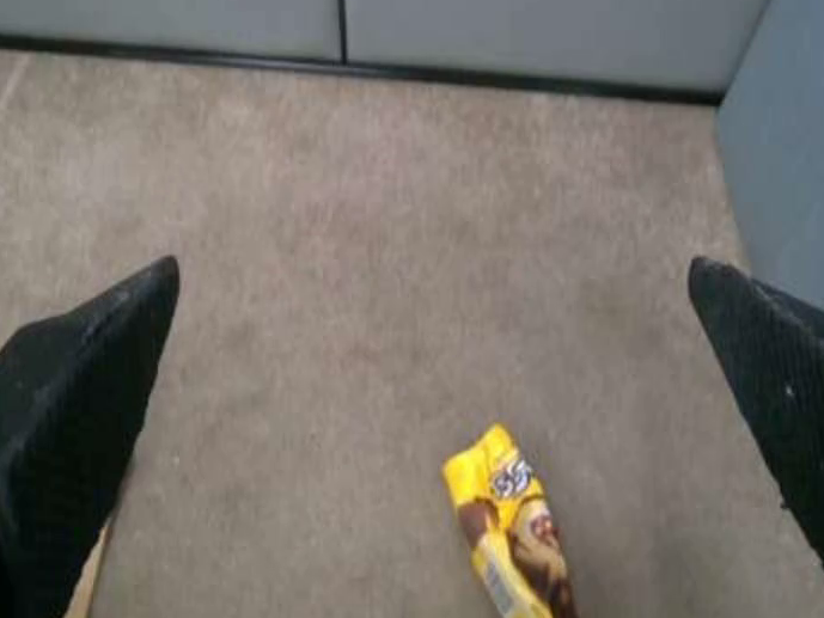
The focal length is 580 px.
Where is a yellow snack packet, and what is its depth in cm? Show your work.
Pixel: (494, 485)
Edges: (471, 558), (557, 531)
Size in pixels = √((557 - 471)² + (558 - 531)²) = 90 px
True size ≈ 5.8 cm
Distance from the camera = focal length × true size / size in pixels = 580 × 5.8 / 90 = 37.4 cm
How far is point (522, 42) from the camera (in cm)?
57.8
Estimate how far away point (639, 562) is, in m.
0.392
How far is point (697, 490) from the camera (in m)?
0.416
